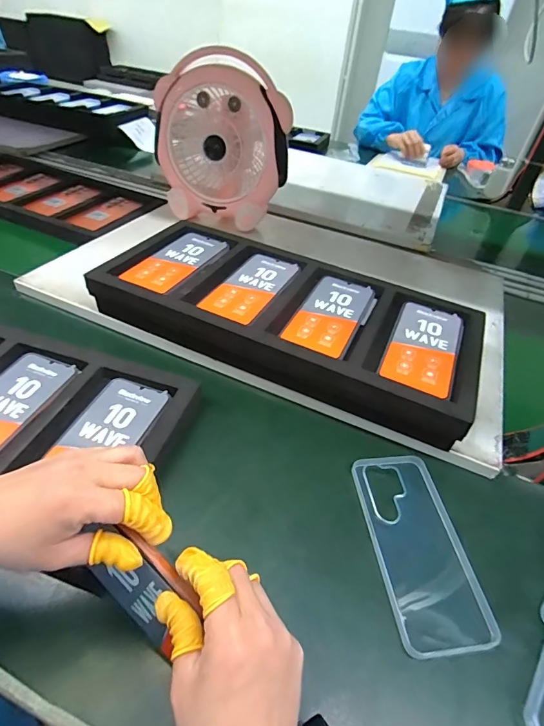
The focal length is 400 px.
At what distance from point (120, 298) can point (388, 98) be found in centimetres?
144.8

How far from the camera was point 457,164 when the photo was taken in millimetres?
1369

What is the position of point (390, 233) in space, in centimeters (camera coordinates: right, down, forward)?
(25.9, -28.1, 86.1)

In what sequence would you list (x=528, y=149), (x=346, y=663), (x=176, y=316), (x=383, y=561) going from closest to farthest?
(x=346, y=663), (x=383, y=561), (x=176, y=316), (x=528, y=149)

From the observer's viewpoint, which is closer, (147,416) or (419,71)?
(147,416)

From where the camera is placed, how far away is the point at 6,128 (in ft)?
3.870

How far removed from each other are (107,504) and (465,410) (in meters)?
0.332

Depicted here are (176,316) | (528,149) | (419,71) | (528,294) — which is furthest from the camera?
(419,71)

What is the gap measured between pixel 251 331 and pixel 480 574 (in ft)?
1.071

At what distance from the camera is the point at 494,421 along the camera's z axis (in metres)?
0.467

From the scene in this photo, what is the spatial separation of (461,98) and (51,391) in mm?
1621

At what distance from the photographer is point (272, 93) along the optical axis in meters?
0.665

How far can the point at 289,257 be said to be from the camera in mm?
603

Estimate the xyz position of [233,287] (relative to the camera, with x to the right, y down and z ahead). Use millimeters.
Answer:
(-52, -103, 537)

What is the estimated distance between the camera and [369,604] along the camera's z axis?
13.15 inches

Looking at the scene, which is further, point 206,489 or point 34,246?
point 34,246

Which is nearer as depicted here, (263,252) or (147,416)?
(147,416)

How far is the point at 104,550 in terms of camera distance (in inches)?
9.45

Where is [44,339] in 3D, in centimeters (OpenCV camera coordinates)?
(-28.6, -3.0, 49.7)

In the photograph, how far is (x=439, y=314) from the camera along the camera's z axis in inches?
20.89

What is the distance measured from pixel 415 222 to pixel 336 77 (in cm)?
202.9

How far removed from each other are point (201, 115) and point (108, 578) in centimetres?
75.0

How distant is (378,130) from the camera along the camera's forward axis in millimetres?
1407
